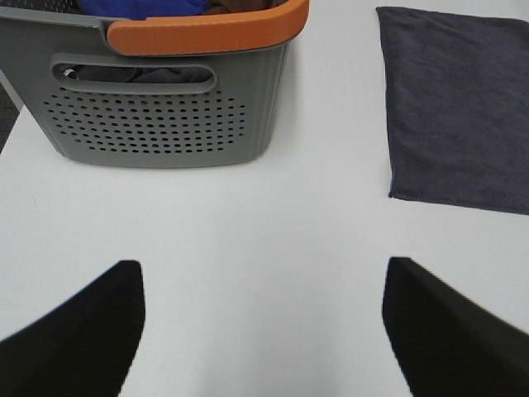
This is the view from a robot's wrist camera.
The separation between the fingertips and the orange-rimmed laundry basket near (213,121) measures 26.5 centimetres.
